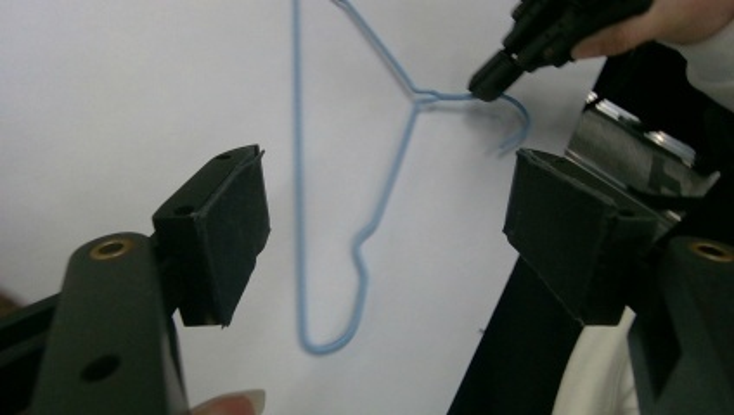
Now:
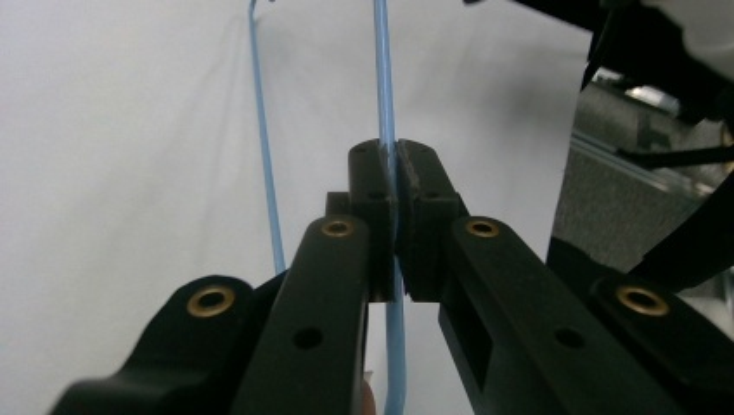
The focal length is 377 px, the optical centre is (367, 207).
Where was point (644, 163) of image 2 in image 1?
[652, 203]
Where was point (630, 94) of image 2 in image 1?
[648, 137]
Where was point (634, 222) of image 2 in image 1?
hidden
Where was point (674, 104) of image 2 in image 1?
[690, 154]
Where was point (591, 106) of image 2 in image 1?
[608, 142]
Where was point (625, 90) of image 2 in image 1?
[643, 133]
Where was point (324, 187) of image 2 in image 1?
[365, 122]
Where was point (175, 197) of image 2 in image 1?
[248, 106]
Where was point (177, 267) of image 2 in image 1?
hidden
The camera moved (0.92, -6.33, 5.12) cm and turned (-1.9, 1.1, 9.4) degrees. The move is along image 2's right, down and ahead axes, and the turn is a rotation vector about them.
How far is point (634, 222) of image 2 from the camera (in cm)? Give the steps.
In image 1: hidden, so can't triangulate
Depth by eye ~ 114.1 cm
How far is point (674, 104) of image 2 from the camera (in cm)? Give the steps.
In image 1: (690, 154)
Lens distortion: small
Without the rotation = (690, 154) rotated by (1.9, -1.1, -9.4) degrees = (666, 91)
Disparity in y = 91 - 104 = -13 px
Pixels from centre = 91 - 207 = -116 px
Depth = (focal length * move down - pixels from centre * move ahead) / disparity = (377 * (-6.33) - (-116) * 5.12) / (-13) = (-2386.41 - (-593.92)) / (-13) = -1792.49 / (-13) = 137.9 cm
